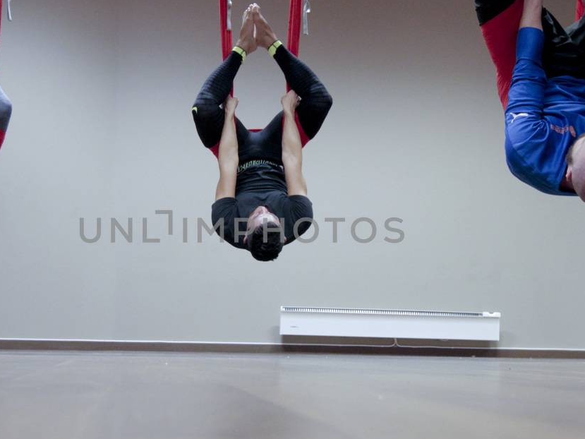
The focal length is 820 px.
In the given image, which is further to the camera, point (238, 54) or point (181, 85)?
point (181, 85)

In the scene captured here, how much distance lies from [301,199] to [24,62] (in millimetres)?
3384

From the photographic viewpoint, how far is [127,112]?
599 cm

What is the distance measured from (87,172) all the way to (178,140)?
2.33 ft

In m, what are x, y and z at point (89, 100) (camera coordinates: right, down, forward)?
(-1.48, -0.87, 5.91)

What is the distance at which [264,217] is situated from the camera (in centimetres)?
309

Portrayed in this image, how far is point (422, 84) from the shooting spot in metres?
6.34

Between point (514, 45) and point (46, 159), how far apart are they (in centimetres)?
392

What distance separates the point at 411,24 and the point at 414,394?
491 cm

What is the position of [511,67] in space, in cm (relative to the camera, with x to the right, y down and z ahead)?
(72, -51, 278)

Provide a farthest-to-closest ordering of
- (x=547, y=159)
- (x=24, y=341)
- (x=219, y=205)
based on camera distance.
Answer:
1. (x=24, y=341)
2. (x=219, y=205)
3. (x=547, y=159)

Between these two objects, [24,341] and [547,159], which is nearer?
[547,159]

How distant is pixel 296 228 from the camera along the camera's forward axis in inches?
126

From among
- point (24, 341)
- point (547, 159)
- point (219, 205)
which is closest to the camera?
point (547, 159)

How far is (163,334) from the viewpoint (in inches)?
229

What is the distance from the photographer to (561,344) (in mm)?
6254

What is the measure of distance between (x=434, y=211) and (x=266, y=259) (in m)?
3.27

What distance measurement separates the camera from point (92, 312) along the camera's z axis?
18.9 feet

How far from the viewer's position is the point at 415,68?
20.8 ft

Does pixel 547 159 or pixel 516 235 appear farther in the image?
pixel 516 235

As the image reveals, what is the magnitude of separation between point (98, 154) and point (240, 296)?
146cm

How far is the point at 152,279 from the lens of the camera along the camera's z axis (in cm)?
587

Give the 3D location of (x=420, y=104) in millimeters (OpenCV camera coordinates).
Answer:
(965, -872, 6319)
